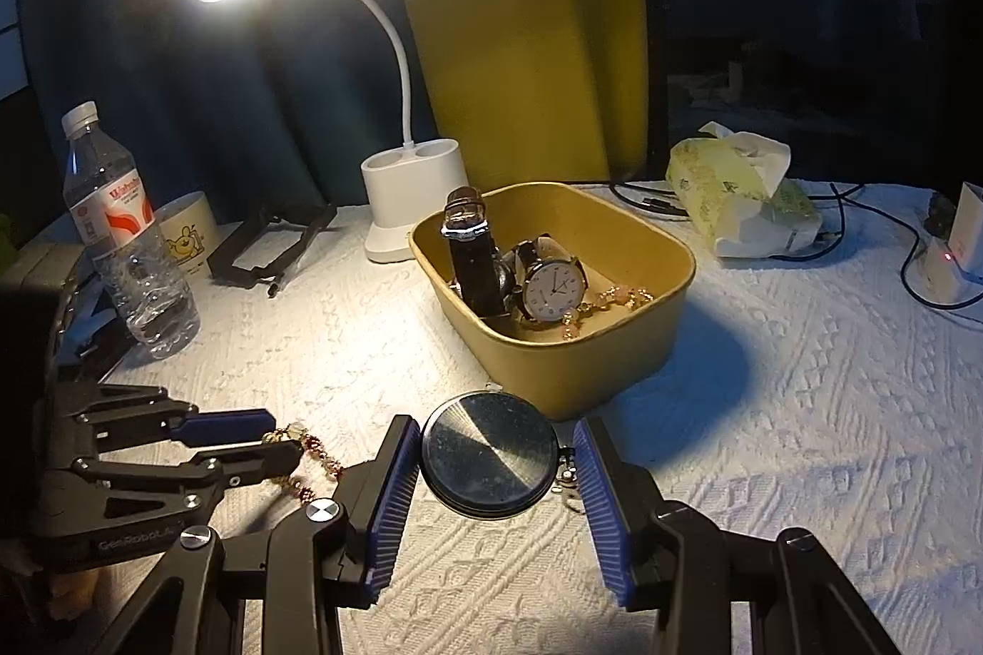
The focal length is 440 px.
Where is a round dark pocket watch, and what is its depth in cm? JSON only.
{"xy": [490, 459], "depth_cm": 11.2}
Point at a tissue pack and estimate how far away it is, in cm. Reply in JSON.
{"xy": [743, 202], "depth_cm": 24.6}
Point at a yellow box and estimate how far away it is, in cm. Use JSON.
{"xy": [572, 374], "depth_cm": 17.9}
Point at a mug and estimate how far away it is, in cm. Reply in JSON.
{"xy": [187, 235], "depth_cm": 37.4}
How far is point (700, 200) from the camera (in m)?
0.28
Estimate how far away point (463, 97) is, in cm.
38.0
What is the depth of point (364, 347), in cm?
27.1
